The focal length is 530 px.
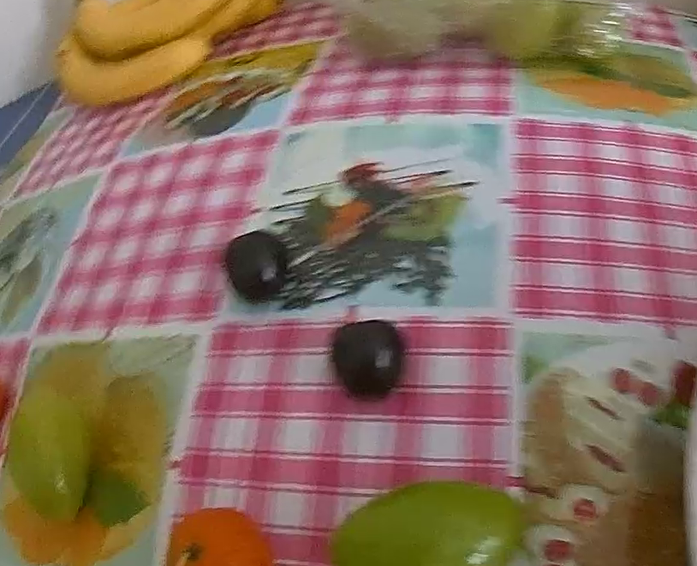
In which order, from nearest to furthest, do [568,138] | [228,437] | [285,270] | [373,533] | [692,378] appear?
[373,533] < [692,378] < [228,437] < [285,270] < [568,138]

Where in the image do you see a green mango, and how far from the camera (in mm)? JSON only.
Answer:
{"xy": [429, 546], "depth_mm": 125}

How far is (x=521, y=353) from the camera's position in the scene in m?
0.18

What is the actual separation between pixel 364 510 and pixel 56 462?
0.13 m

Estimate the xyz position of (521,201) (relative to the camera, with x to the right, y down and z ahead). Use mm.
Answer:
(74, -39, 226)

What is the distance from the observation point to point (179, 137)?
0.32 m

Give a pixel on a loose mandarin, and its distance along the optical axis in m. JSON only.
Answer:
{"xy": [219, 563], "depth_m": 0.136}

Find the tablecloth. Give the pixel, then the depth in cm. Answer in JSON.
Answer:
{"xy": [616, 212], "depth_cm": 21.2}

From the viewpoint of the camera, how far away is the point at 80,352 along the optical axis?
0.24 meters

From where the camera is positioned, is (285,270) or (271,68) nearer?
(285,270)

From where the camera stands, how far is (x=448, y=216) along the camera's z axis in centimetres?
22.9

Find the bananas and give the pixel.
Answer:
(170, 32)

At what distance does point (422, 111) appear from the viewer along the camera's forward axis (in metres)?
0.28

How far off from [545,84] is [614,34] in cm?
5.3

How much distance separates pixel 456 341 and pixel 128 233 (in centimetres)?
19.6

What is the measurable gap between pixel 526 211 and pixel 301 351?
0.11 meters

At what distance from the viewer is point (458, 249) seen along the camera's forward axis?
21.7 cm

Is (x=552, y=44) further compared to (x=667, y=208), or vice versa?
(x=552, y=44)

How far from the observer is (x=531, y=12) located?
260mm

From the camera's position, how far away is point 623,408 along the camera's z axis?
160mm

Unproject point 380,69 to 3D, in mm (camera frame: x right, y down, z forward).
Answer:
(12, -136, 314)
